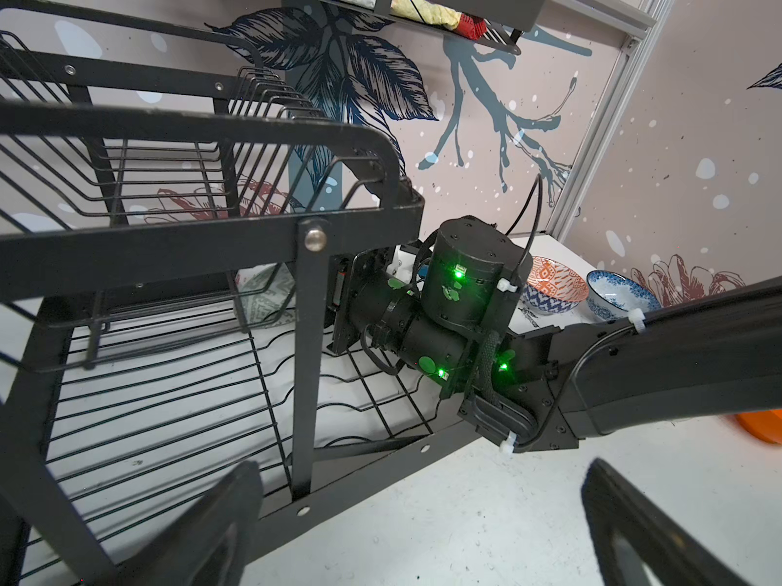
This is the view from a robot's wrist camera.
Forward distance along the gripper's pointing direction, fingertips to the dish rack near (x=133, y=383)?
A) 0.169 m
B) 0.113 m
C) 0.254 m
A)
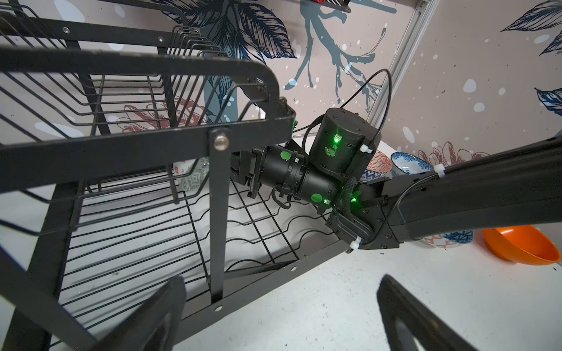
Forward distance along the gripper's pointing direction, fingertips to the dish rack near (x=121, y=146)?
0.016 m.
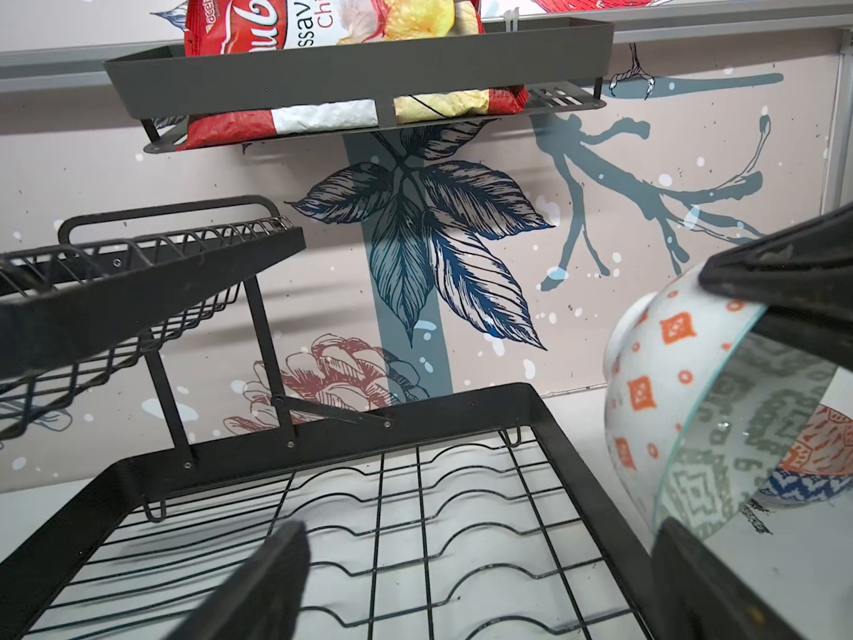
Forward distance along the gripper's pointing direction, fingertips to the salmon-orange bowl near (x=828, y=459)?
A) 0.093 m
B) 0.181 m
B)
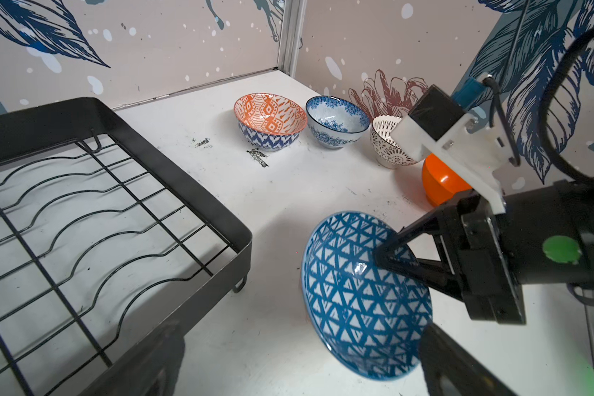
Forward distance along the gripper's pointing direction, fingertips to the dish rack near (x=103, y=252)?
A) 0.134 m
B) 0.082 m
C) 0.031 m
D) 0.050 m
A)
